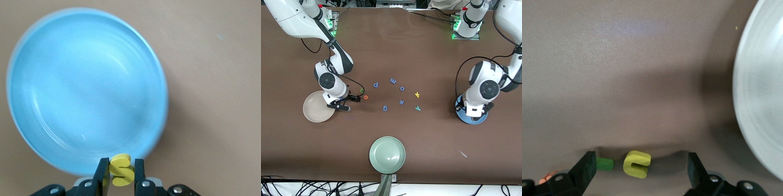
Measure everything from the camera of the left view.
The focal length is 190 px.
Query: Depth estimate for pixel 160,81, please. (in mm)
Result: roughly 204 mm
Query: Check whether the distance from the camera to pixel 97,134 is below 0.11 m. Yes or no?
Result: no
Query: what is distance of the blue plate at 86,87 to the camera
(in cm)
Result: roughly 23.5 cm
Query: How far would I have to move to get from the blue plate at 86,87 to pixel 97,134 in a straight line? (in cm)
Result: roughly 6.2 cm
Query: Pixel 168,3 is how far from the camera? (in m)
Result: roughly 0.212 m
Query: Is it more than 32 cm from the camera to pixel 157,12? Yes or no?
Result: no
